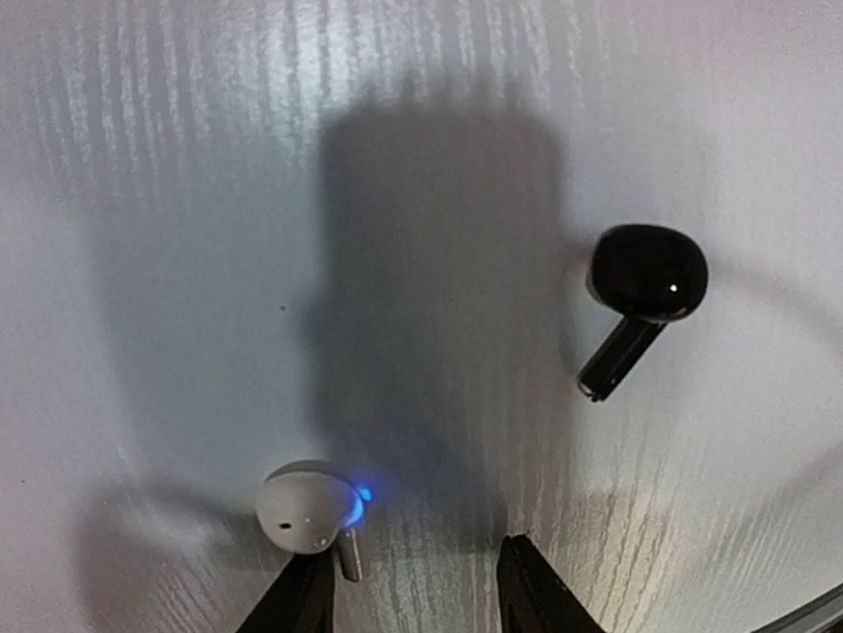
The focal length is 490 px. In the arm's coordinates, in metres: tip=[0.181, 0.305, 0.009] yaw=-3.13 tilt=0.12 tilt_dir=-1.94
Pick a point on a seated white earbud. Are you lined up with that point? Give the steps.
Seated white earbud: at (310, 509)
Spot straight below the gripper: (415, 555)
Offset right in the image ≈ -0.019 m
Offset up in the image ≈ 0.020 m
Image right, in the arm's axes = (cos(yaw), sin(yaw)) = (cos(-3.13), sin(-3.13)) = (-1.000, -0.012)
Image up, in the arm's axes = (-sin(yaw), cos(yaw)) = (0.012, -1.000)
Move = offset right × image right + offset up × image up = -0.019 × (-1.000, -0.012) + 0.020 × (0.012, -1.000) = (0.019, -0.020) m
Goal = tip + move = (0.181, 0.305) + (0.019, -0.020) = (0.200, 0.285) m
Length of the move = √(0.019² + (-0.020)²) = 0.028 m
Lined up (within 0.02 m)? 0.028 ≥ 0.02, so no
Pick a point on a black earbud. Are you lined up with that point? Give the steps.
Black earbud: at (649, 271)
Spot straight below the gripper: (415, 555)
Offset right in the image ≈ 0.036 m
Offset up in the image ≈ 0.063 m
Image right, in the arm's axes = (cos(yaw), sin(yaw)) = (cos(-3.13), sin(-3.13)) = (-1.000, -0.012)
Image up, in the arm's axes = (-sin(yaw), cos(yaw)) = (0.012, -1.000)
Move = offset right × image right + offset up × image up = 0.036 × (-1.000, -0.012) + 0.063 × (0.012, -1.000) = (-0.035, -0.063) m
Goal = tip + move = (0.181, 0.305) + (-0.035, -0.063) = (0.146, 0.242) m
Length of the move = √((-0.035)² + (-0.063)²) = 0.072 m
Lined up (within 0.02 m)? 0.072 ≥ 0.02, so no
